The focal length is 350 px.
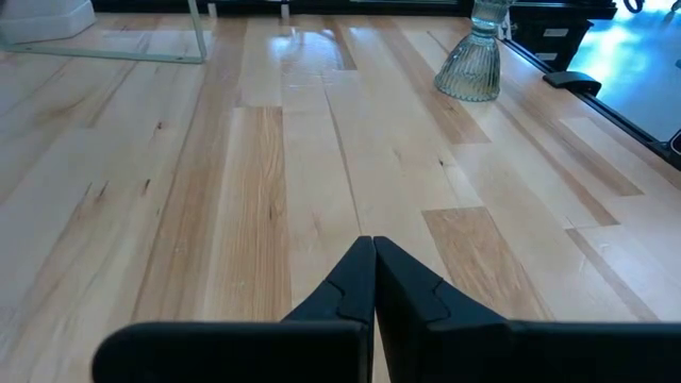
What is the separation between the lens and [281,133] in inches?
11.51

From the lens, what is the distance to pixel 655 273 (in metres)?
0.202

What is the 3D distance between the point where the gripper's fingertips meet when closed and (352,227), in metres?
0.107

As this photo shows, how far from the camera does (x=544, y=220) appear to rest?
0.754 feet

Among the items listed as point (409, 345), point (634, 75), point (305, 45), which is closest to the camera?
point (409, 345)

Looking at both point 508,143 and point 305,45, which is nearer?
point 508,143

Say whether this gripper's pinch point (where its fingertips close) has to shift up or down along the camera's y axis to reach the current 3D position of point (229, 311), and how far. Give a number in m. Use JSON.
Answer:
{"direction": "down", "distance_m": 0.039}

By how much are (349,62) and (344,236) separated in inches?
10.85

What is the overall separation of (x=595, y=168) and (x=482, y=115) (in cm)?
10.6

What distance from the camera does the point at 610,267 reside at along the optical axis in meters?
0.203

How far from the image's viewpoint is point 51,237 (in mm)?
200

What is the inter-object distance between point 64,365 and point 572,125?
16.23 inches

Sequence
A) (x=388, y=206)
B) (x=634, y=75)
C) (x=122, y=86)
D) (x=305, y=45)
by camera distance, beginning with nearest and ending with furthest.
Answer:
(x=388, y=206) < (x=122, y=86) < (x=305, y=45) < (x=634, y=75)

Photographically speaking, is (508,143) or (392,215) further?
(508,143)

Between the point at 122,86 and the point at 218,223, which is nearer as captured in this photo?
the point at 218,223

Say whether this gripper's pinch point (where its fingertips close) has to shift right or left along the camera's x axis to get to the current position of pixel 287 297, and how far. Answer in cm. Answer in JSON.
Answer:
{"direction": "left", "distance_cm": 3.9}

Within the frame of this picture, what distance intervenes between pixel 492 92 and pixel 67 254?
378mm

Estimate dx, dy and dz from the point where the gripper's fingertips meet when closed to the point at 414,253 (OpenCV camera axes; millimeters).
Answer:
(32, 16, 95)

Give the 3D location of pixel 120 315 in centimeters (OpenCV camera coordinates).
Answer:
(-10.9, 5.9, 16.8)

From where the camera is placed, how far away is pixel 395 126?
31.1 cm

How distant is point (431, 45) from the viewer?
0.475 m

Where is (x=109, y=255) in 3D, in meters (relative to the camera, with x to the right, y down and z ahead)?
(-0.132, 0.035, 0.193)

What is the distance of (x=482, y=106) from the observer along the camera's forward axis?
0.347 m

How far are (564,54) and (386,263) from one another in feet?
2.426

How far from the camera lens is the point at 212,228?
21.1 centimetres

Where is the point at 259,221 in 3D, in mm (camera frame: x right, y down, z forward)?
(-53, 17, 217)

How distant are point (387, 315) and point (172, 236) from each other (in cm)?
16.5
